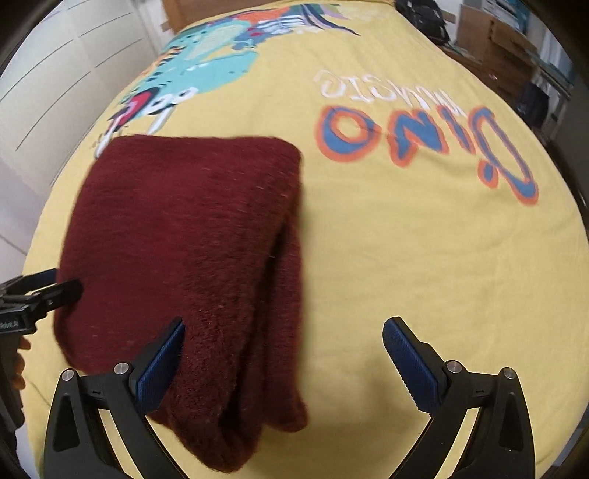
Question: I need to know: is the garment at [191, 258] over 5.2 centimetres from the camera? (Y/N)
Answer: Y

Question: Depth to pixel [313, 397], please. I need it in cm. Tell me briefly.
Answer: About 14.3 centimetres from the camera.

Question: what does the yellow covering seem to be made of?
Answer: some kind of fabric

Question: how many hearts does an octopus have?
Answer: three hearts

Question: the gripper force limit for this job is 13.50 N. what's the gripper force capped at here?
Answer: it's capped at 13.50 N.

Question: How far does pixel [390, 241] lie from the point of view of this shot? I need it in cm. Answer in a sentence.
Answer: I'd say 18.1 centimetres.

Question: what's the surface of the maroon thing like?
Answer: it looks fuzzy and plush, with a short pile.

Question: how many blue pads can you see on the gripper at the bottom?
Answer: two

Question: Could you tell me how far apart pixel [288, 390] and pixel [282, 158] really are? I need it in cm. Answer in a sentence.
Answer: It comes to 15.2 centimetres.

